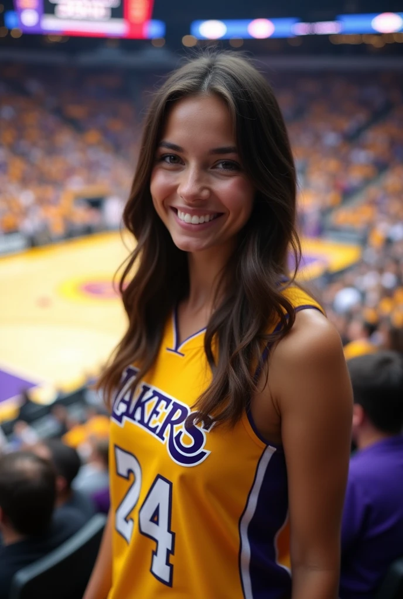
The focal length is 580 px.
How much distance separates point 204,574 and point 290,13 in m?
15.7

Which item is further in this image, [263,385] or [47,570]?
[47,570]

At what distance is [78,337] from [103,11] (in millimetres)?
9629

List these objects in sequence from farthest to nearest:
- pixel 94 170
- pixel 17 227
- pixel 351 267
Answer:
1. pixel 94 170
2. pixel 17 227
3. pixel 351 267

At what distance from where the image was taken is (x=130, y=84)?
2041 centimetres

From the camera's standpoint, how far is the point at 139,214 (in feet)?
4.43

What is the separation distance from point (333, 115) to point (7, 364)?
1455cm

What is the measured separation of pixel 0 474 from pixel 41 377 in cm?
540

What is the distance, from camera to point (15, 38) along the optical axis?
52.9 ft

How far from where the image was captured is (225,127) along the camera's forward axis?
1068mm

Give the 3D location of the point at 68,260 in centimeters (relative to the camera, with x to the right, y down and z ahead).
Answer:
(-284, -84, 1244)

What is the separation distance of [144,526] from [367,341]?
4239 millimetres

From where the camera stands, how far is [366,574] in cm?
152

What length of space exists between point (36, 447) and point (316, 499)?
2357 mm

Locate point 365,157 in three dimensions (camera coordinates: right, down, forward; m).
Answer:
(4.79, -4.16, 17.08)

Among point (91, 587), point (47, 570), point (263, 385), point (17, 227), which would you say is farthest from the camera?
point (17, 227)

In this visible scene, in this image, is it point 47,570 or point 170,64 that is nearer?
point 47,570

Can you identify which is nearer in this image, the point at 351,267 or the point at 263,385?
the point at 263,385

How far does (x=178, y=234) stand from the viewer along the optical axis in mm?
1189

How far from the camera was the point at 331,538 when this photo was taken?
1057mm

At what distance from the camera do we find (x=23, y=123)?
671 inches

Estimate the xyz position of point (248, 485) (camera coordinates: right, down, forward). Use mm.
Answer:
(86, 341, 1067)

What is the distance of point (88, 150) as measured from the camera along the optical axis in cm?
1823
